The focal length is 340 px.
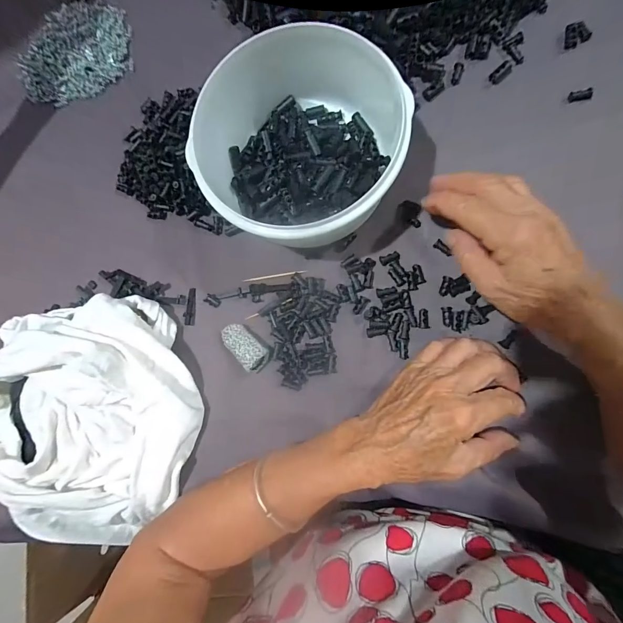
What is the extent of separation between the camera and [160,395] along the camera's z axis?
0.288 meters

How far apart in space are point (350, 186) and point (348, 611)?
298 millimetres

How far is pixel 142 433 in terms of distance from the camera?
0.945 feet

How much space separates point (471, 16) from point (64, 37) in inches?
15.84

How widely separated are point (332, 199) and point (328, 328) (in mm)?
109

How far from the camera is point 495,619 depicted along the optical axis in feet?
0.653

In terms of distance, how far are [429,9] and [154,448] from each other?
444 millimetres

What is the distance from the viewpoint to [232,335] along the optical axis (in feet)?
1.003

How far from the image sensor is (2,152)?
0.395 m

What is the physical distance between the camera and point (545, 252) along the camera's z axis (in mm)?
211

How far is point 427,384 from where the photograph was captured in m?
0.246

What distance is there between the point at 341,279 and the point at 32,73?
0.401 m

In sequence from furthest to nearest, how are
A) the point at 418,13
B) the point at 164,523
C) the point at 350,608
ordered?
the point at 418,13 → the point at 164,523 → the point at 350,608

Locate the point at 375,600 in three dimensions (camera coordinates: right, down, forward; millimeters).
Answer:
(43, 193, 228)

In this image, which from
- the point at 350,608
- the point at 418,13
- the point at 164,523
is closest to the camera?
the point at 350,608

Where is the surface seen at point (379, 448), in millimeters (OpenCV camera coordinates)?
(48, 97, 241)

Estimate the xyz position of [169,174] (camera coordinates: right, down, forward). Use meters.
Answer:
(-0.137, -0.133, 0.328)

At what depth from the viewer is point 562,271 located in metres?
0.210

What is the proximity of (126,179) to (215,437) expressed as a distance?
0.268 meters

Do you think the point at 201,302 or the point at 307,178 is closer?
the point at 307,178

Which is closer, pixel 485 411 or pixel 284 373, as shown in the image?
pixel 485 411

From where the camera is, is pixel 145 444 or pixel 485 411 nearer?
pixel 485 411

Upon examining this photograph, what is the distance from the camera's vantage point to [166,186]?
1.079ft
